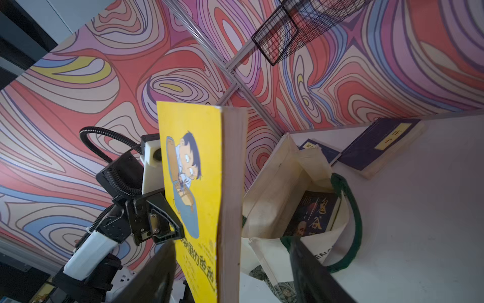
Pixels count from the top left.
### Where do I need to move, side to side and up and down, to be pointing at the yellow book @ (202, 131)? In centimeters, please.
Left by 2.3 cm / up by 4.8 cm

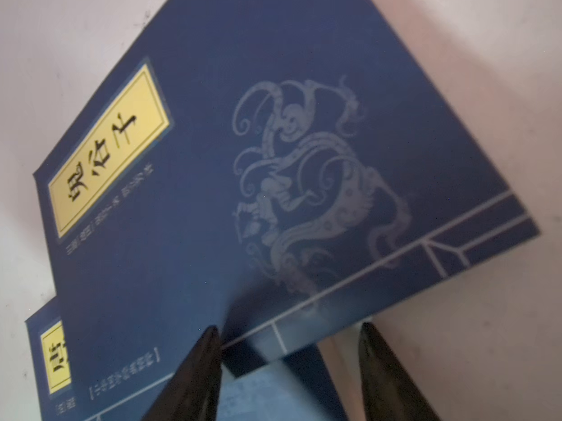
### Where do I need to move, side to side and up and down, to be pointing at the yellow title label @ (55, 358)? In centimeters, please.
Left by 13.0 cm / down by 7.1 cm

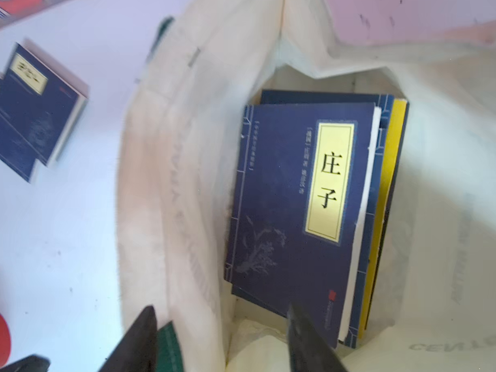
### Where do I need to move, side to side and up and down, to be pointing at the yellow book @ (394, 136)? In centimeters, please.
Right by 14.3 cm / up by 0.5 cm

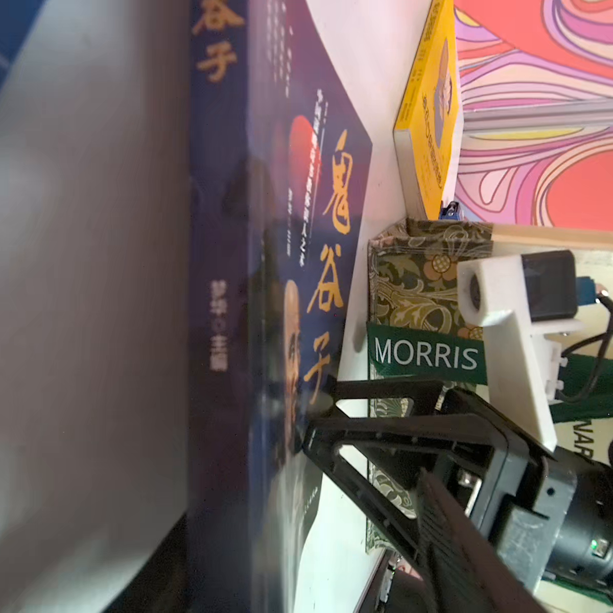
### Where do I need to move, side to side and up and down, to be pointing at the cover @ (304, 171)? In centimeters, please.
Left by 0.7 cm / up by 7.0 cm

